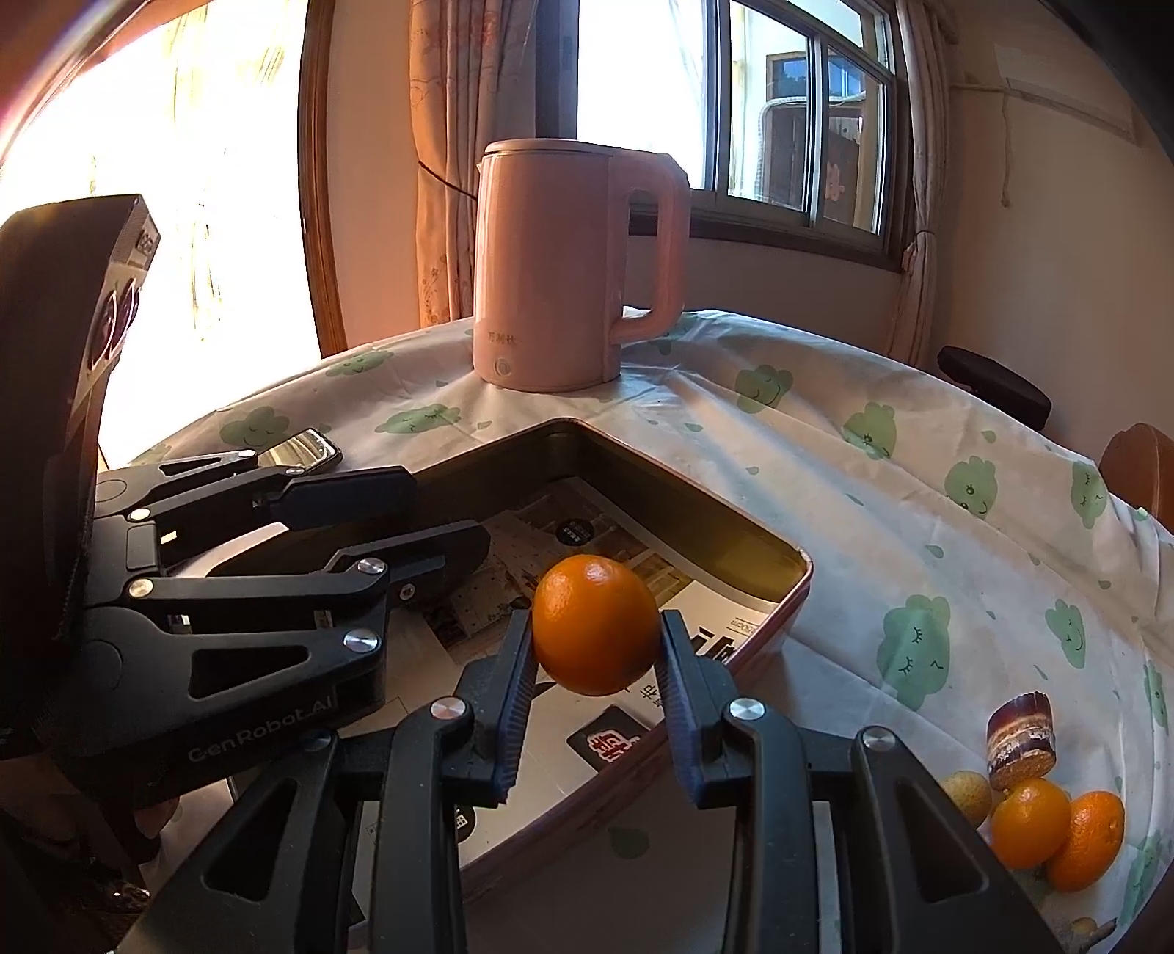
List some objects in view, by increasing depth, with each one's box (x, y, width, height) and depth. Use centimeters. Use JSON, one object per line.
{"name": "rectangular metal tray", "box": [216, 419, 597, 478], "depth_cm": 18.5}
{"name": "pink electric kettle", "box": [473, 139, 217, 253], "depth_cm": 28.9}

